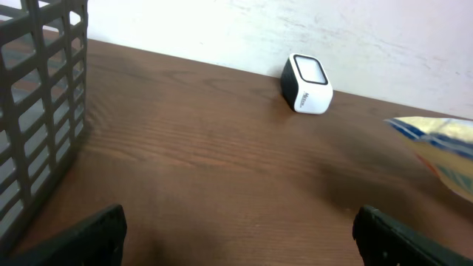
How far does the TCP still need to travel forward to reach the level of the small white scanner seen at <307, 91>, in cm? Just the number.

40.2

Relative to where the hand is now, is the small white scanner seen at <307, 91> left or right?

right

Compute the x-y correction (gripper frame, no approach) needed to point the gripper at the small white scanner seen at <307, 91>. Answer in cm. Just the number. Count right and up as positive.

14.0, -6.4

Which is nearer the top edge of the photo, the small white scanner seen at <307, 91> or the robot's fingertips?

the small white scanner seen at <307, 91>

